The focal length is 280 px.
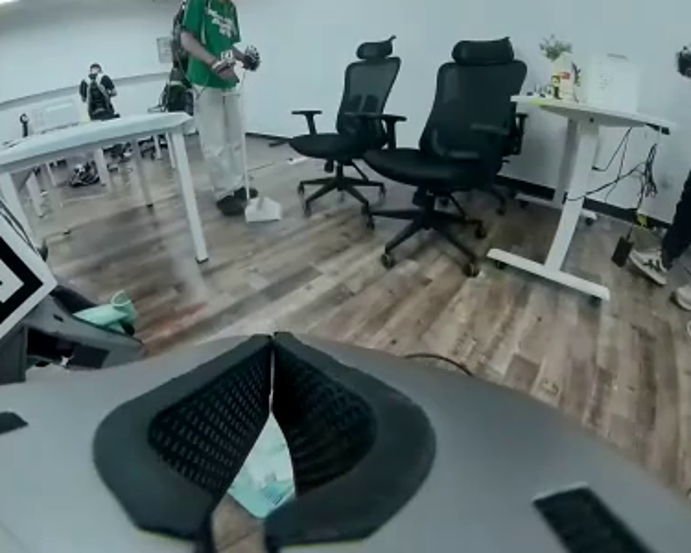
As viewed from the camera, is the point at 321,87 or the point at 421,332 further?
the point at 321,87

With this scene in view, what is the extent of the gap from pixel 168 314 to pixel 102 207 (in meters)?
1.67

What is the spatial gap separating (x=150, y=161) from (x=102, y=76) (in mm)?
1436

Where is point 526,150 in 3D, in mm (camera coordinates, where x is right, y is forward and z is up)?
(1397, 1852, 839)

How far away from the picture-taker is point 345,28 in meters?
2.09

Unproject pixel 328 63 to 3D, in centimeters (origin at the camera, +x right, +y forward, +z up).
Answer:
(-7.7, 242.3, 224.0)

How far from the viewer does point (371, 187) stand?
82.46 inches

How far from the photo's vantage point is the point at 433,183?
1.06 metres

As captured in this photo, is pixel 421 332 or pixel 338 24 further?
pixel 338 24

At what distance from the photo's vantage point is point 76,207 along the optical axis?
67.44 inches

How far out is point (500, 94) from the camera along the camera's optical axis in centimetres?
113.6

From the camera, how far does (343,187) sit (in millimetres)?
1789

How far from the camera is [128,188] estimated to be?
6.826ft

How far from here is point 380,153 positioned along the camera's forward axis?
127.4 cm

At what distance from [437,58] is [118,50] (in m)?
4.97

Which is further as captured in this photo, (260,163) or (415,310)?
(260,163)

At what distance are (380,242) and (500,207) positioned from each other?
0.91 metres

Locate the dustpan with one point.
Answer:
(262, 472)
